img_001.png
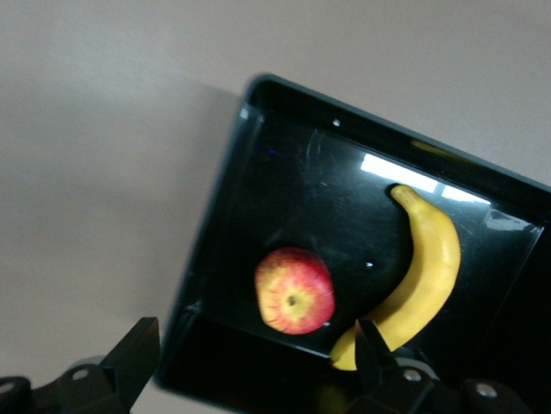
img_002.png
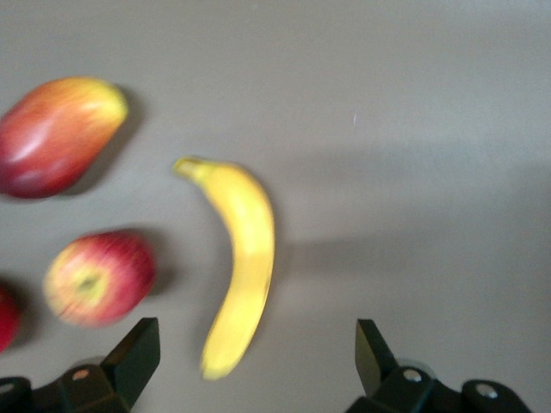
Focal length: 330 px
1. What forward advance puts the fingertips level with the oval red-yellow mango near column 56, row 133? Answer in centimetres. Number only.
8.2
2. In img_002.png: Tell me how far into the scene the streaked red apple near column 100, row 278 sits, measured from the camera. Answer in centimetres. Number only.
23.8
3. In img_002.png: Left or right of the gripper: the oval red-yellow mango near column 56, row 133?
left
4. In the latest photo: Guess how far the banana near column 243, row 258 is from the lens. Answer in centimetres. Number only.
27.0
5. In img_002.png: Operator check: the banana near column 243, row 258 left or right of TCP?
left
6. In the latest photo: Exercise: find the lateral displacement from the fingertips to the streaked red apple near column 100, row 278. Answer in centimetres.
left 11.8
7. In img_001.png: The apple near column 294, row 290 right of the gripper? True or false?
true
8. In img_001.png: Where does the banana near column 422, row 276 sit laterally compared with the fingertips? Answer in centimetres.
right 14.3
